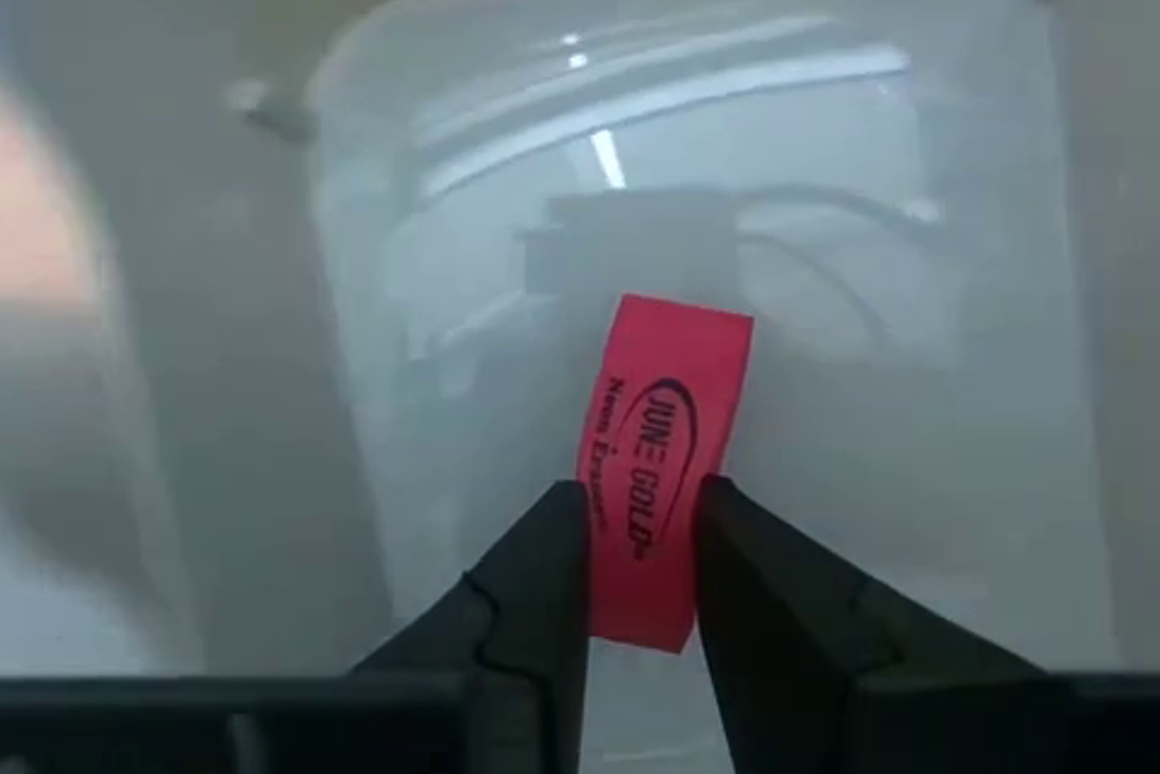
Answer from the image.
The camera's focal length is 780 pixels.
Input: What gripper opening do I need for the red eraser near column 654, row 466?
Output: That'd be about 1.6 cm.
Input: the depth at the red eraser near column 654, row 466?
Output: I'd say 10.5 cm.
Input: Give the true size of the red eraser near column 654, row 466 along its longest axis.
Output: Best guess, 4.7 cm.
